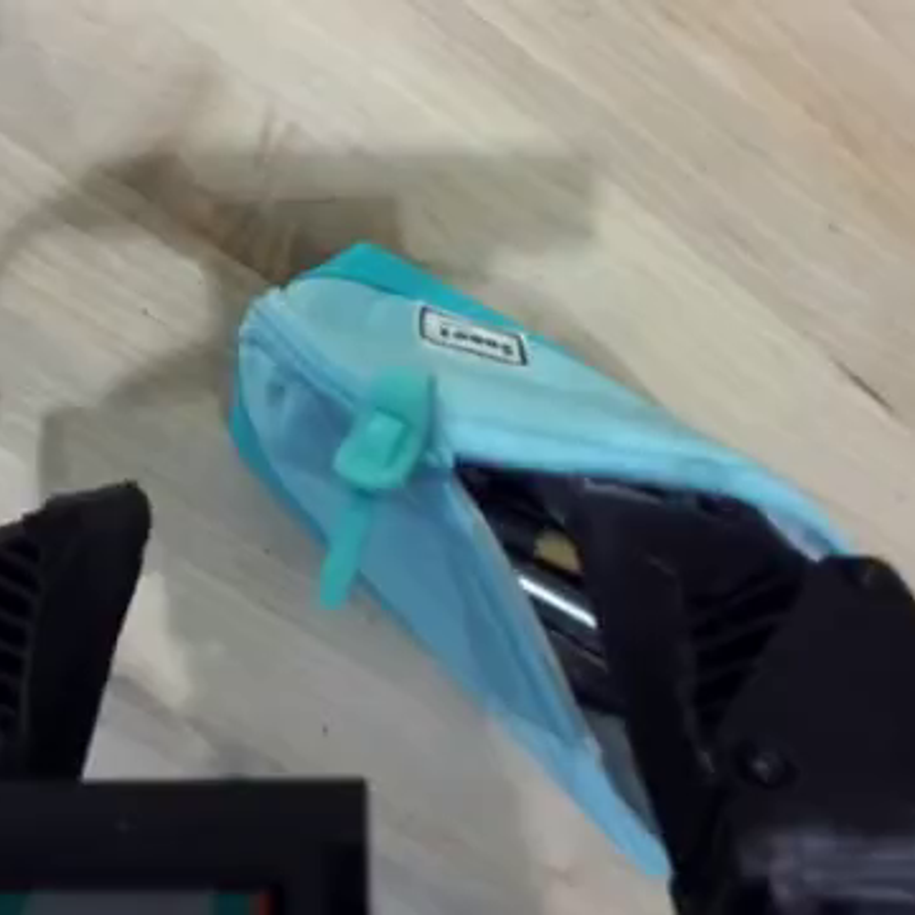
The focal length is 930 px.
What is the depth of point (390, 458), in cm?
20.4
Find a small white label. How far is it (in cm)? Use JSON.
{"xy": [451, 331], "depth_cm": 26.5}
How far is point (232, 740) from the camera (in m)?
0.323
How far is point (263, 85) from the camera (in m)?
0.284
